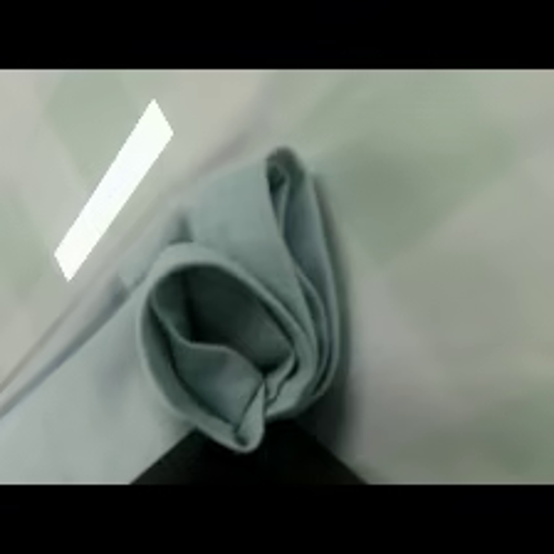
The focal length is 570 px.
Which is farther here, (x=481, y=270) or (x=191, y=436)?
(x=191, y=436)

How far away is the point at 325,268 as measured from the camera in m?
0.140

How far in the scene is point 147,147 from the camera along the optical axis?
0.580 ft

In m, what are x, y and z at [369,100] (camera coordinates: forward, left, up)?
(0.128, -0.029, 0.047)

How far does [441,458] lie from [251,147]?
0.301ft

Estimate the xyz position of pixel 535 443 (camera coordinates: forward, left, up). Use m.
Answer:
(0.119, -0.062, -0.028)

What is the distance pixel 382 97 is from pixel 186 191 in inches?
2.59

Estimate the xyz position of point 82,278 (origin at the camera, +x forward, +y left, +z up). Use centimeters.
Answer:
(21.2, 5.9, 1.1)

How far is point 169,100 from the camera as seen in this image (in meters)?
0.167

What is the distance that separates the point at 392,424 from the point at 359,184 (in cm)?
5.9

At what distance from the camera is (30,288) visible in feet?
0.771

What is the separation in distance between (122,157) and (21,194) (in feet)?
0.202

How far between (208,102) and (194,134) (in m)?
0.010

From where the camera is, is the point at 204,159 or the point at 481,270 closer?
the point at 481,270

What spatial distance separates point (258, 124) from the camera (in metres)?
0.148

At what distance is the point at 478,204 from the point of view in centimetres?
11.7

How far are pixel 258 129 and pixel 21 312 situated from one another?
5.67 inches

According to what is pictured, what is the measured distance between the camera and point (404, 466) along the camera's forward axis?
0.140 metres

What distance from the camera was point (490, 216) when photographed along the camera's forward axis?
116 millimetres

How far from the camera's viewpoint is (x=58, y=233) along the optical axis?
0.216 metres
